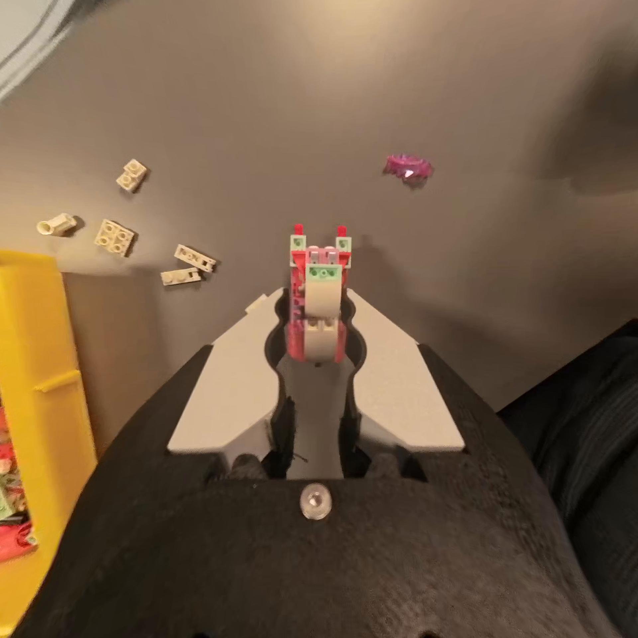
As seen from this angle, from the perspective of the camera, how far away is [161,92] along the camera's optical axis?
150 mm

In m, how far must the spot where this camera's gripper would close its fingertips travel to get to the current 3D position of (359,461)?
0.130

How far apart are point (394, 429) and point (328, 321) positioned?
6.6 cm

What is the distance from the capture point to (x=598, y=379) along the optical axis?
0.758ft

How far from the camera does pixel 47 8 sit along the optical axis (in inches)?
5.47

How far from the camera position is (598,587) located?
0.507 ft

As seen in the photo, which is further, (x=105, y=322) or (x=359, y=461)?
(x=359, y=461)

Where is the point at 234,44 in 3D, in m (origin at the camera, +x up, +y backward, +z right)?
(0.152, -0.148, -0.047)

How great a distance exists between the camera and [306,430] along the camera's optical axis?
0.191 metres

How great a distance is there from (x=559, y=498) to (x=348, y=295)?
0.230m

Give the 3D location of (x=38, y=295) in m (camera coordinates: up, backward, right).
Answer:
(0.012, -0.131, -0.137)

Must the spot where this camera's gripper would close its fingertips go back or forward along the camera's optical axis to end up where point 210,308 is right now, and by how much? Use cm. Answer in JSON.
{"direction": "forward", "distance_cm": 2.0}

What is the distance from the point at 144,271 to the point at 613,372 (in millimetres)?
370

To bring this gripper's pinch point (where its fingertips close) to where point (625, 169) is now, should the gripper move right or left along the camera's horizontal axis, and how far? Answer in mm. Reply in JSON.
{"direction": "right", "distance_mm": 193}

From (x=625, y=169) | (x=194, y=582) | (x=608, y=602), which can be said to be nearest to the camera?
(x=194, y=582)

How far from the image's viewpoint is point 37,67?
5.72 inches

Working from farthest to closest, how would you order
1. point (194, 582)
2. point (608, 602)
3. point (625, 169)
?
point (625, 169), point (608, 602), point (194, 582)

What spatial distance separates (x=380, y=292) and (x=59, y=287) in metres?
0.183

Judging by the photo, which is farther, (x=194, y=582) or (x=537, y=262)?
(x=537, y=262)

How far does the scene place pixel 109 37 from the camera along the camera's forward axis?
145 millimetres

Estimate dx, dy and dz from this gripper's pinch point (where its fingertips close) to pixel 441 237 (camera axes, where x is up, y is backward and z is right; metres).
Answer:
(0.037, -0.019, 0.078)

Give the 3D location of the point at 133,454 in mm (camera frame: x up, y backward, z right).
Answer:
(-31, -61, -42)

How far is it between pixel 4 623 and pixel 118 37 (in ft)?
1.065

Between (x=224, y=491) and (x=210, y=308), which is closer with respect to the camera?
(x=224, y=491)

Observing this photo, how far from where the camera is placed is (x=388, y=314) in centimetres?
17.9

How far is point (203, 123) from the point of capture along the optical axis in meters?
0.154

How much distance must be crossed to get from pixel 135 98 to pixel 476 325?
248mm
